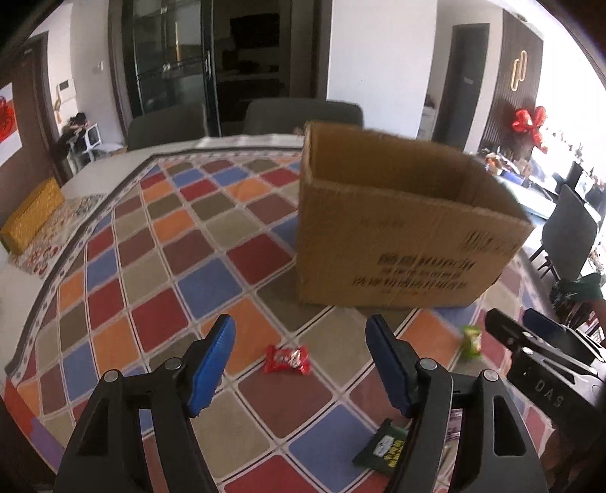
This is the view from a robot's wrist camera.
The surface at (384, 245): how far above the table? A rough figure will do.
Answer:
11 cm
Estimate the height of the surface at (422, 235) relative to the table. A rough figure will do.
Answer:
12 cm
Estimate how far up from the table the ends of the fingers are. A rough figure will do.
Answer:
11 cm
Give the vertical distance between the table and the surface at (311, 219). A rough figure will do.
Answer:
12 cm
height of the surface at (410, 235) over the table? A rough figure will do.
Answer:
12 cm
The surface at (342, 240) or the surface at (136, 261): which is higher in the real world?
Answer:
The surface at (342, 240)
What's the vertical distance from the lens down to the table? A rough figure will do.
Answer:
23 cm
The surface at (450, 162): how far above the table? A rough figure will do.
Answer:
14 cm
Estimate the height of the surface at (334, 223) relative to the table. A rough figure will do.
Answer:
12 cm
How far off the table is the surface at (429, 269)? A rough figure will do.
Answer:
8 cm
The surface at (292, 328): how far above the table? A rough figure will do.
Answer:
0 cm
